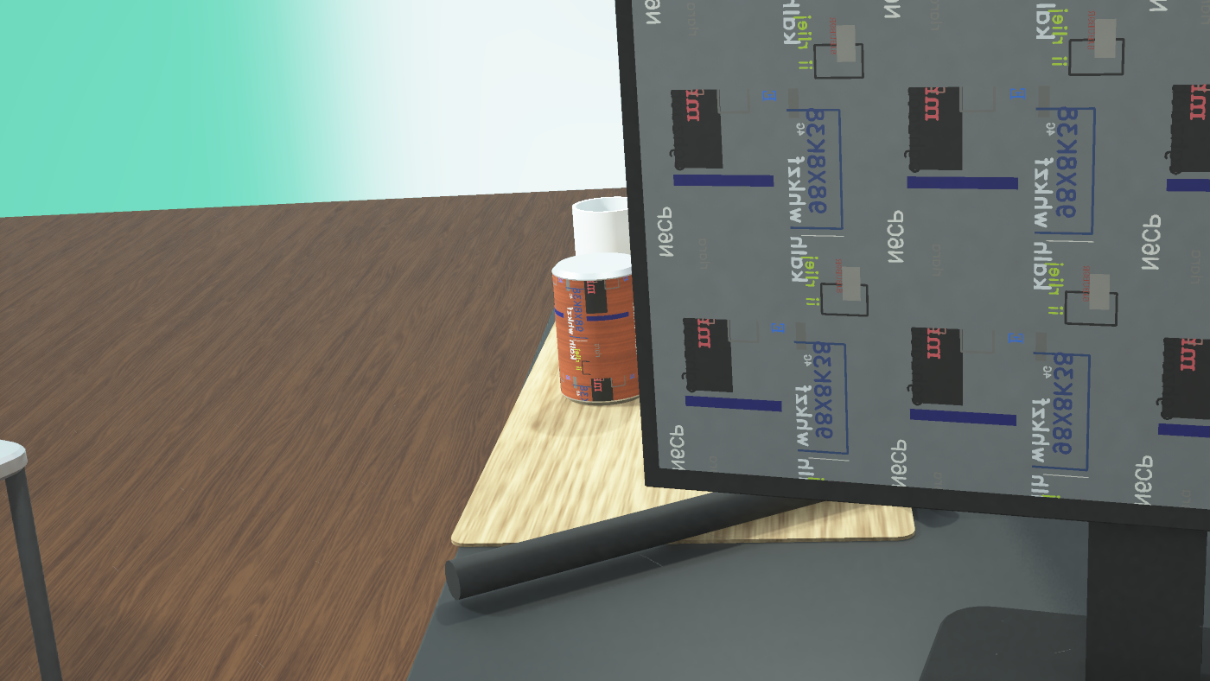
Input: am i right that the point at (481,341) is further from camera than the point at (709,406)
A: Yes
B: No
Output: A
Input: Is the can at pixel (595,328) less than 200 cm out from the lens?
A: Yes
B: No
Output: A
Input: For this image, determine the depth of the point at (481,237).
A: 247.9 cm
B: 534.3 cm
C: 1151.3 cm
D: 2481.0 cm
Output: B
Input: How far does the camera sit from the point at (1135,485)?
A: 113.2 cm
B: 79.4 cm
Output: B
Input: Depth check: which is nearer the camera, the point at (1098,350) or the point at (673,555)?
A: the point at (1098,350)
B: the point at (673,555)
Output: A
Input: Estimate the camera's range to the point at (740,376).
A: 44.5 cm
B: 85.0 cm
Output: B
